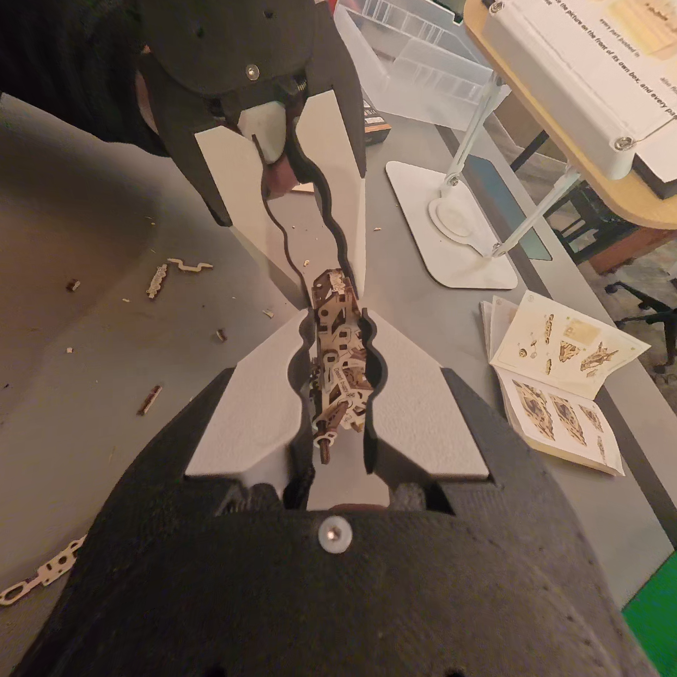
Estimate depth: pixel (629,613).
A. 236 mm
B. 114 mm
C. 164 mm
A

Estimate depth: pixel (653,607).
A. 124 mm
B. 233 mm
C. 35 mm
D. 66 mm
B

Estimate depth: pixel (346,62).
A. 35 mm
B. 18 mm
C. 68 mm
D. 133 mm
D

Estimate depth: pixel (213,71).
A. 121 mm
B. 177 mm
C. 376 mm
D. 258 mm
A

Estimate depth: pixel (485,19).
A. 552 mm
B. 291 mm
B

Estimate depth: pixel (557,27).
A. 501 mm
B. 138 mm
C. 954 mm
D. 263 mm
D

